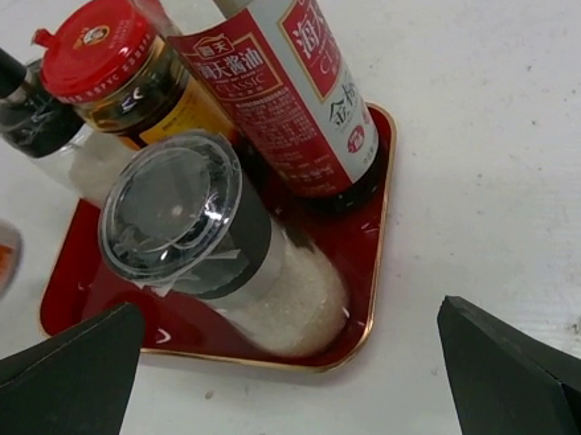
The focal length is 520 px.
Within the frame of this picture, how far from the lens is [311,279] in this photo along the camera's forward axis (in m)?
0.25

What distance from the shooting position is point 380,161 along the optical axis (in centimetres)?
30.2

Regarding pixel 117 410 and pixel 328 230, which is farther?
pixel 328 230

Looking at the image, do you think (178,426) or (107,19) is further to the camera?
(178,426)

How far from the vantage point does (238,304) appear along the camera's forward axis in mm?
221

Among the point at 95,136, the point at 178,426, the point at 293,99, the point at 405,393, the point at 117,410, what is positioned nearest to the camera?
the point at 117,410

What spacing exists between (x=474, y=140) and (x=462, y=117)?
0.02 metres

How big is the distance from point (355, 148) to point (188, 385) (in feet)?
0.56

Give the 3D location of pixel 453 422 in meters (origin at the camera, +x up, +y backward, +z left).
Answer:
(-0.098, -0.241, -0.078)

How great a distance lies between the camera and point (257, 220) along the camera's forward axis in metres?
0.20

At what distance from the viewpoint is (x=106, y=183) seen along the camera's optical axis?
343mm

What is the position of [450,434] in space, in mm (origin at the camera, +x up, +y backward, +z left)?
(-103, -239, -76)

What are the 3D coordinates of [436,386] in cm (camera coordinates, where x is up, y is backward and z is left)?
(-8.4, -25.1, -7.2)

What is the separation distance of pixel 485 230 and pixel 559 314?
0.189 ft

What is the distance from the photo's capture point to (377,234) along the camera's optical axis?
281mm

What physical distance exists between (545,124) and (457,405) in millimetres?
217

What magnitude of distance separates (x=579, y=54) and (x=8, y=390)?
33.3 centimetres

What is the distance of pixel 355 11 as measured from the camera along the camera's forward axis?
0.40 meters

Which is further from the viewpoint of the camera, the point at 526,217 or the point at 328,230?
the point at 328,230

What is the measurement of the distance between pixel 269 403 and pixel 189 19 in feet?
0.65

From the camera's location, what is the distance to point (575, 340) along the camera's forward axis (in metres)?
0.24

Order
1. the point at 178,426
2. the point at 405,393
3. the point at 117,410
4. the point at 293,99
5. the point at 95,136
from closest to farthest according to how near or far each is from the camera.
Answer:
1. the point at 117,410
2. the point at 293,99
3. the point at 405,393
4. the point at 178,426
5. the point at 95,136

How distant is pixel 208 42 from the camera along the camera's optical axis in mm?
199
